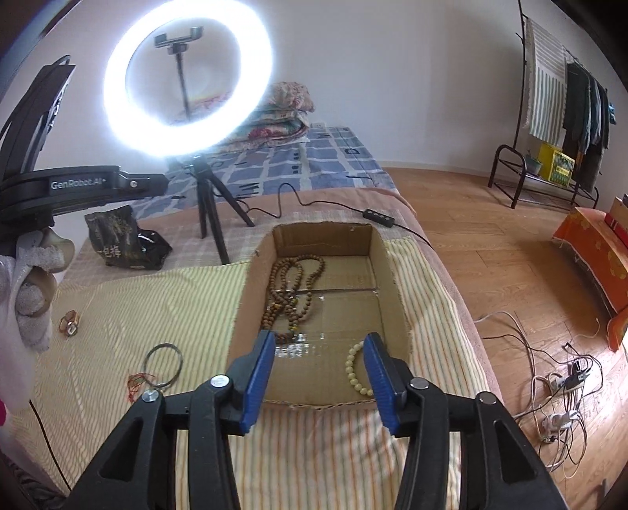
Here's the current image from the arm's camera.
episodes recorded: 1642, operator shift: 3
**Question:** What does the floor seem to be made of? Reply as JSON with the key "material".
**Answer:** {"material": "wood"}

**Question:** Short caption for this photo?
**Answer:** Robot grippers over jewellery on a bed

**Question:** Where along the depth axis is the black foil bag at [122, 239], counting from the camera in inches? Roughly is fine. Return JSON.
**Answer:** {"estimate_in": 15}

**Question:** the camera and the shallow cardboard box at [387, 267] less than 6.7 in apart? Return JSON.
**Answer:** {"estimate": false}

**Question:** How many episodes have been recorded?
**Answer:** 1642 episodes have been recorded.

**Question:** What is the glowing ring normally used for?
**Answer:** It is used to give even lighting for photos or video.

